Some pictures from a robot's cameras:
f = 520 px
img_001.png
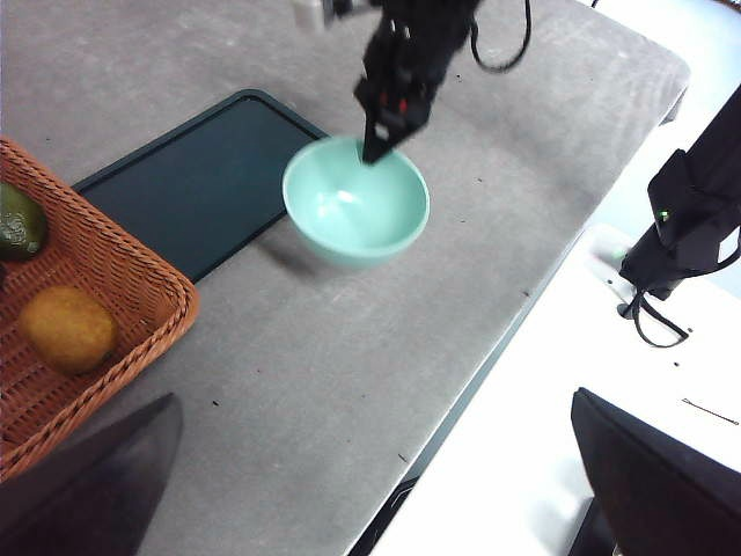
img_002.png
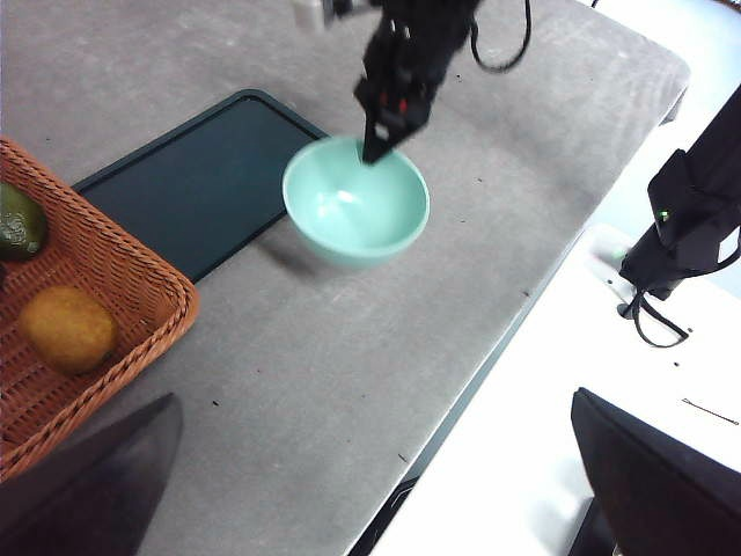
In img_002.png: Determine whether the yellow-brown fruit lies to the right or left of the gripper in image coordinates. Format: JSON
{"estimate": "left"}
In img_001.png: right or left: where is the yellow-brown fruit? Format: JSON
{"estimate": "left"}
